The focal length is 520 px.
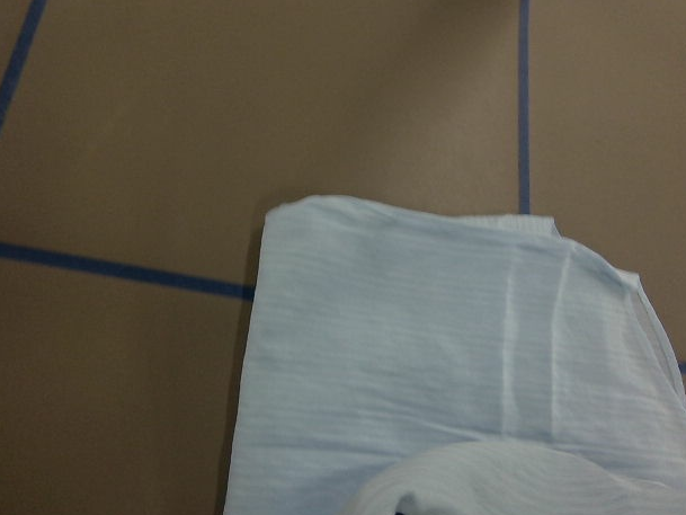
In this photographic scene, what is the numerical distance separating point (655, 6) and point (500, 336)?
407 millimetres

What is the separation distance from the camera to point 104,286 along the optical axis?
13.65 inches

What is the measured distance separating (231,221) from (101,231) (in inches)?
3.43

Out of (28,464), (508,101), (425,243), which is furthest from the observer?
(508,101)

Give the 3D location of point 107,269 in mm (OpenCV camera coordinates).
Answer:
(-157, 8, 349)

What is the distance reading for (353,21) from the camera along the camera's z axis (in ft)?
1.487

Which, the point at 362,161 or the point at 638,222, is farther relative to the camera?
the point at 638,222

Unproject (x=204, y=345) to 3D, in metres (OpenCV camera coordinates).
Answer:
(-0.093, 0.059, 0.349)

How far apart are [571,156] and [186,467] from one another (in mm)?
394

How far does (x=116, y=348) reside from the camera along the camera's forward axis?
337 millimetres

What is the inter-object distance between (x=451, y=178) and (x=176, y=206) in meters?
0.216

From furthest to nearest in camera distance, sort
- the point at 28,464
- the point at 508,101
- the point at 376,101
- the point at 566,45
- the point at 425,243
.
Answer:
the point at 566,45, the point at 508,101, the point at 376,101, the point at 425,243, the point at 28,464

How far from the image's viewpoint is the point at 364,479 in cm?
34.0

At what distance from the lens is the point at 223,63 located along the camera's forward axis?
41.5 centimetres

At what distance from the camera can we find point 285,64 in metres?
0.426

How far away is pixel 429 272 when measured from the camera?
393 mm

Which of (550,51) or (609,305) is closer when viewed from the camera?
(609,305)

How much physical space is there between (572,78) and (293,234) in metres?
0.314

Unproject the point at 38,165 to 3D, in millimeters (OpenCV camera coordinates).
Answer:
(-211, -64, 362)

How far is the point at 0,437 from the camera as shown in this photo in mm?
307

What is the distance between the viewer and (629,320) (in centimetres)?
41.9

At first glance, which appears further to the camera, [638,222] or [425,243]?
[638,222]

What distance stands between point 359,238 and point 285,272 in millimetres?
61
